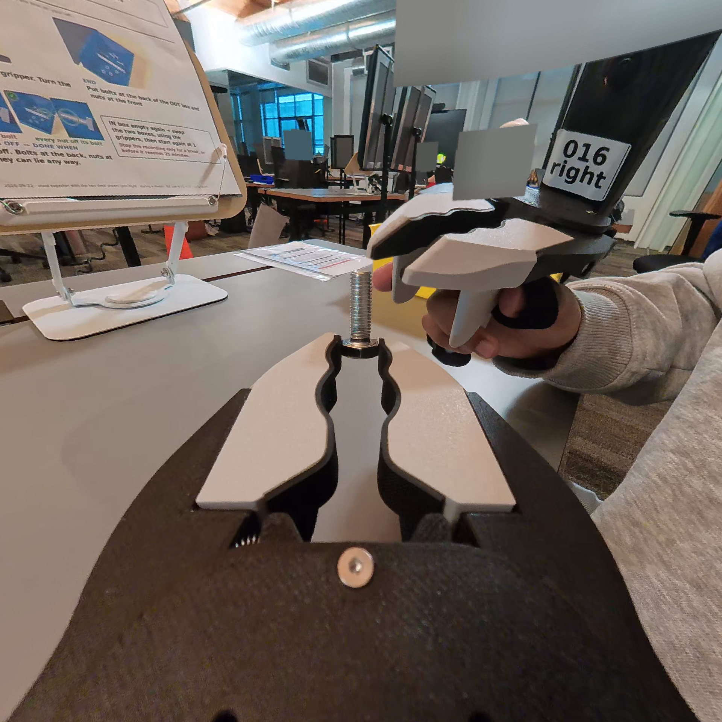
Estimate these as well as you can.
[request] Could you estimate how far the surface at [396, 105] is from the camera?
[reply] 1143 millimeters
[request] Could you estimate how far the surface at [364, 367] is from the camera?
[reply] 336 millimeters
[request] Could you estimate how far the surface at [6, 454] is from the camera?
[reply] 216 millimeters
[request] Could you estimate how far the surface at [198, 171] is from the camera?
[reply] 398 millimeters
